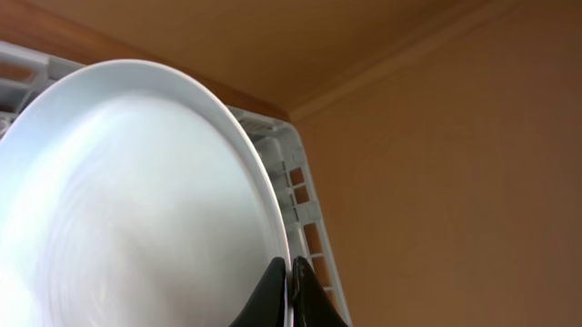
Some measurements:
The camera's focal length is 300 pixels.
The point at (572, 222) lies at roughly 39.5 cm from the camera.
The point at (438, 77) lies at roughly 50.3 cm from the camera.
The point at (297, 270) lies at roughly 8.0 cm from the camera.
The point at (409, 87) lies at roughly 52.9 cm from the camera.
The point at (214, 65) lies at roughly 49.6 cm from the camera.
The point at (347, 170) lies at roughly 58.4 cm from the camera.
